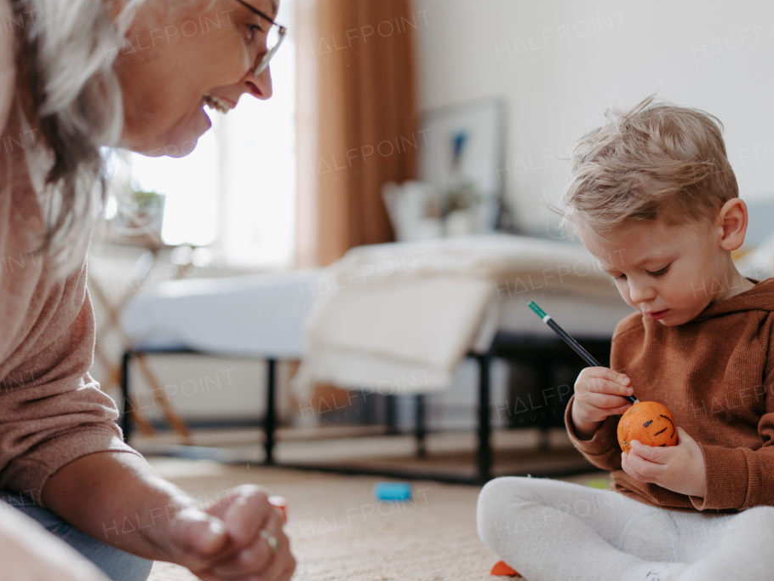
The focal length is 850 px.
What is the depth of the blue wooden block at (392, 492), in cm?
164.8
